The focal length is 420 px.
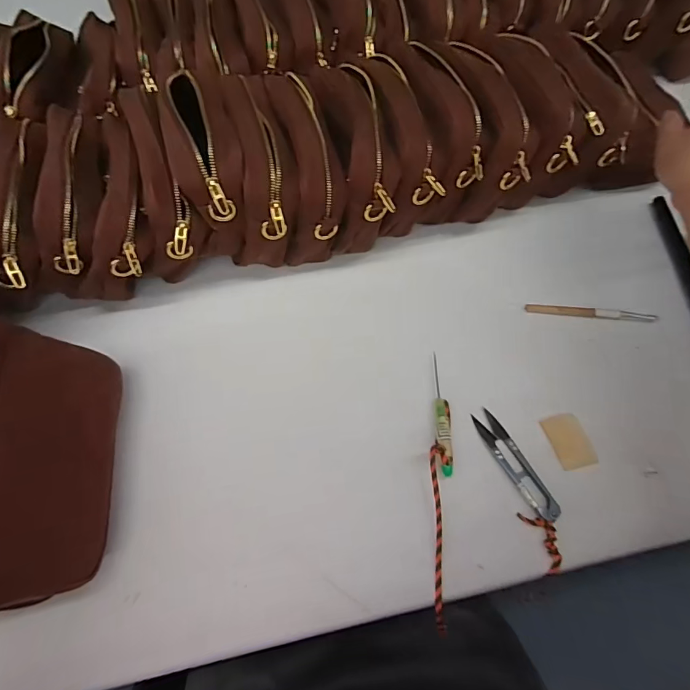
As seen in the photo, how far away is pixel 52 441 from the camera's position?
12.32 inches

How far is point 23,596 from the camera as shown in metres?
0.282

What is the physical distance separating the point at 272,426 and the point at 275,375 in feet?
0.218

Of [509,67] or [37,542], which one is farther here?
[509,67]

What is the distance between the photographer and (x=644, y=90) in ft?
1.758

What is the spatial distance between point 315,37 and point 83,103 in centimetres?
27.7

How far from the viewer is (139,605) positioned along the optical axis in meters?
0.444

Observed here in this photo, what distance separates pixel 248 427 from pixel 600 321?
16.58 inches

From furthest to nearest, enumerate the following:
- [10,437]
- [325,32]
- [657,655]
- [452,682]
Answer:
[325,32] → [452,682] → [657,655] → [10,437]

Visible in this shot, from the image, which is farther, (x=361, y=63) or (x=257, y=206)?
(x=361, y=63)

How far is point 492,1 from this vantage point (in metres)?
0.548

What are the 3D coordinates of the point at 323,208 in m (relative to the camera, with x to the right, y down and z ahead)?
(-0.020, -0.128, 0.393)

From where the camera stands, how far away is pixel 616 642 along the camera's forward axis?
1.204ft

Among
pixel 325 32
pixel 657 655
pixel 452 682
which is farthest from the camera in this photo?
pixel 325 32

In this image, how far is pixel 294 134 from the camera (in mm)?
408

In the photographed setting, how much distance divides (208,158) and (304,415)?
1.063 feet

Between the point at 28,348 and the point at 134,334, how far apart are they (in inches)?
6.47

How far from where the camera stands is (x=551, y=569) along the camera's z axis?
32.7 cm

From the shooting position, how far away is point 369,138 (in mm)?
383

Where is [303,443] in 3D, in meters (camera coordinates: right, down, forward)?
(-0.054, 0.129, 0.547)

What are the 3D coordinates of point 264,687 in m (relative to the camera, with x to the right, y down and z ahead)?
(-0.093, 0.394, 0.480)

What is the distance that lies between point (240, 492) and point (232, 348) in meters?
0.181

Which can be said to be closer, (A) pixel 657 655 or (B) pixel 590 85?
(A) pixel 657 655
